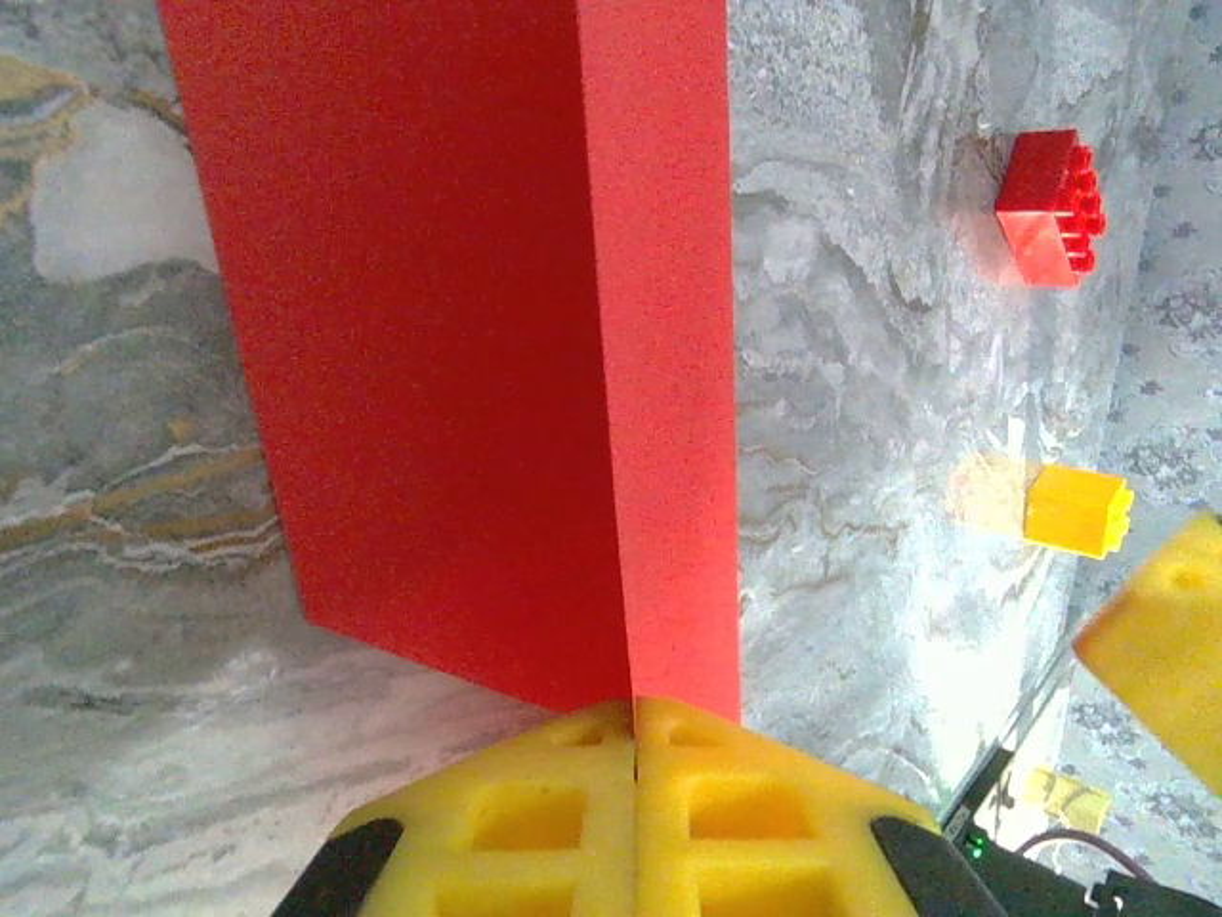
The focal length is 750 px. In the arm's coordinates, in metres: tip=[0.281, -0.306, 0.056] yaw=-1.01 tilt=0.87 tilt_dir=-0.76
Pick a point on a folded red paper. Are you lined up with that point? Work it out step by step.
Folded red paper: at (459, 346)
Spot straight below the gripper: (434, 636)
Offset right in the image ≈ -0.017 m, after correcting for the viewing angle (in raw pixels, the point is right of the landing spot)
Offset up in the image ≈ 0.050 m
Image right, in the arm's axes = (cos(yaw), sin(yaw)) = (cos(-1.01), sin(-1.01)) = (0.532, -0.847)
Image up, in the arm's axes = (-sin(yaw), cos(yaw)) = (0.847, 0.532)
Move = offset right × image right + offset up × image up = -0.017 × (0.532, -0.847) + 0.050 × (0.847, 0.532) = (0.033, 0.041) m
Goal = tip + move = (0.281, -0.306) + (0.033, 0.041) = (0.314, -0.265) m
Length of the move = √(0.033² + 0.041²) = 0.053 m
Lined up (within 0.02 m)? 0.053 ≥ 0.02, so no
